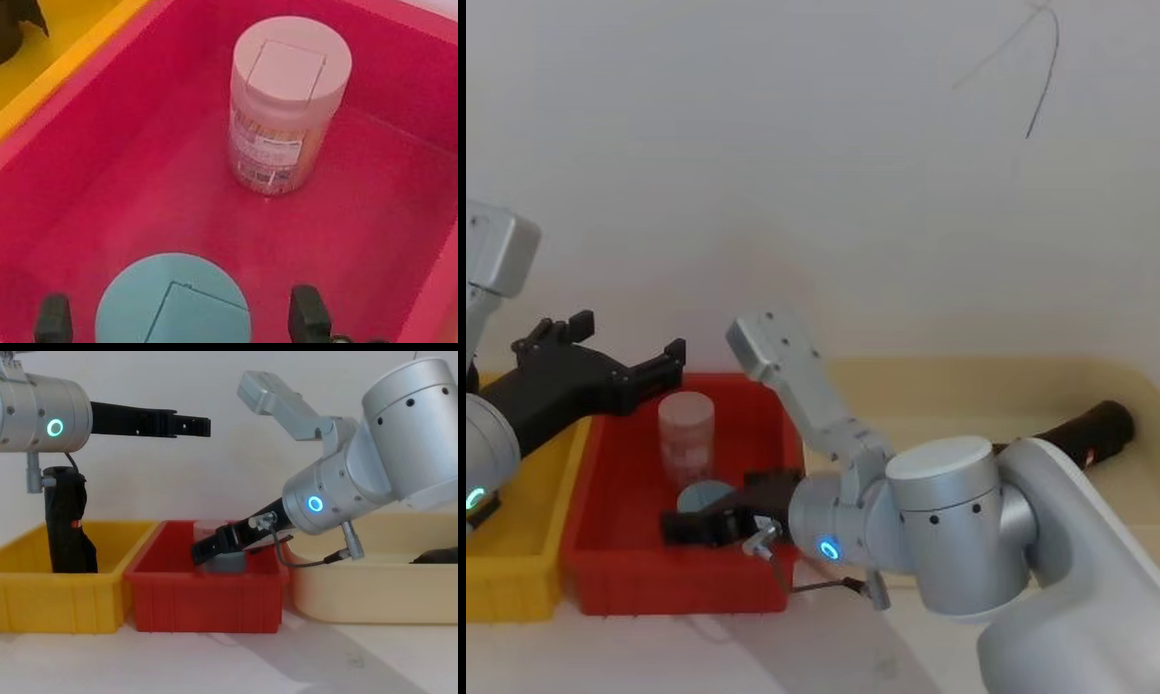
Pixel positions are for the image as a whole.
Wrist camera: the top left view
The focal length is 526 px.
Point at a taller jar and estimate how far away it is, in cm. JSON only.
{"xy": [289, 104], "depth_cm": 21.1}
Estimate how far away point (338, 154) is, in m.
0.287
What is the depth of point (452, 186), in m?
0.274
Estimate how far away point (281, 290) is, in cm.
25.4
